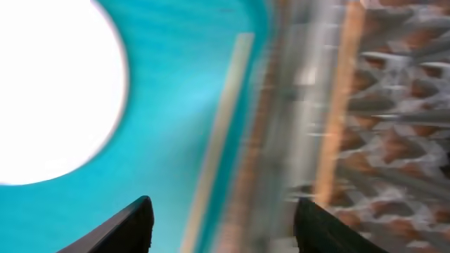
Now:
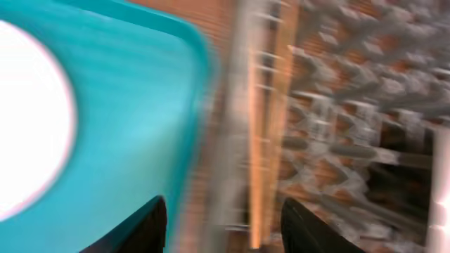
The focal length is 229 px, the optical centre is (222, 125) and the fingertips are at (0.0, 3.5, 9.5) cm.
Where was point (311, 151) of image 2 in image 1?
[380, 120]
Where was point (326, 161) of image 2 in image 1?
[396, 133]
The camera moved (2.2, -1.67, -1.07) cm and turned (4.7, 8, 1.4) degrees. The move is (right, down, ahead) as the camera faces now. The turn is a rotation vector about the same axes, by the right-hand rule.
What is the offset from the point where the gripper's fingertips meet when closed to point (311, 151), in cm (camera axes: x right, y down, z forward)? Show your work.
Same point in image 1: (380, 120)
Lens distortion: small
Without the rotation = (380, 120) rotated by (-4.7, -8, -1.4) degrees = (337, 135)
Shift in x = 337 - 311 = 26 px
Pixels from centre = 337 - 222 = 115 px
Depth = (focal length * move right - pixels from centre * move ahead) / shift = (229 * 2.2 - 115 * (-1.07)) / 26 = (503.8 - (-123.05)) / 26 = 626.85 / 26 = 24.1 cm
Right of the camera = (x - centre x) * depth / focal length = (311 - 222) * 24.1 / 229 = 9.4 cm
Down from the camera = (y - centre y) * depth / focal length = (151 - 125) * 24.1 / 229 = 2.7 cm
From the fingertips = (right, down, depth) - fingertips = (9.4, 2.7, 24.1) - (0.0, 3.5, 9.5) = (9.4, -0.8, 14.6) cm
Is that point where the fingertips would close? no
